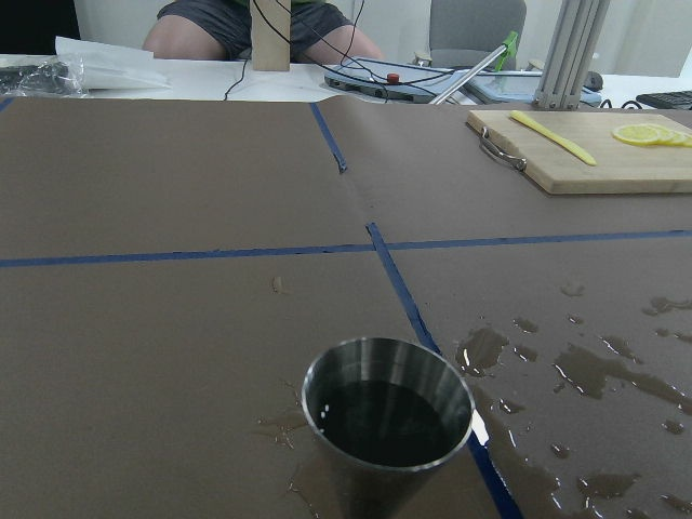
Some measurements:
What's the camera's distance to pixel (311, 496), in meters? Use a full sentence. Measured from the camera, pixel (311, 496) is 0.236 meters away.
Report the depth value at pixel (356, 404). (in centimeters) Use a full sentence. Pixel (356, 404) lies at roughly 18.2 centimeters from the camera.
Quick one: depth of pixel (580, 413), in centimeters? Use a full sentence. The z-distance from the camera to pixel (580, 413) is 29.1 centimeters.
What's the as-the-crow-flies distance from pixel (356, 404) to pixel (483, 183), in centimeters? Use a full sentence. distance from pixel (356, 404) to pixel (483, 183) is roughly 41.8 centimeters
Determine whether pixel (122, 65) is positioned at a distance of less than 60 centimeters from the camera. No.
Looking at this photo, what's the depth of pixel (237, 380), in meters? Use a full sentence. Pixel (237, 380) has a depth from the camera of 0.292 meters.
